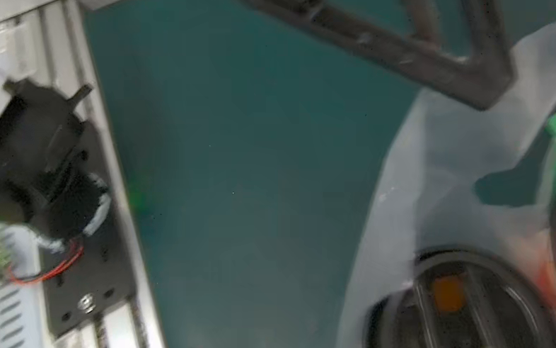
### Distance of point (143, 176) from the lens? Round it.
around 50 centimeters

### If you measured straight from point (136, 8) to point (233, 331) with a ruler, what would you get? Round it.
around 41 centimeters

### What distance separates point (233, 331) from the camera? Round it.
around 41 centimeters

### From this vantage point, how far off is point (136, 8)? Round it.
around 62 centimeters

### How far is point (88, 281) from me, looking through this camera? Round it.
around 45 centimeters

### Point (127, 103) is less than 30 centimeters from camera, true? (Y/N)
N

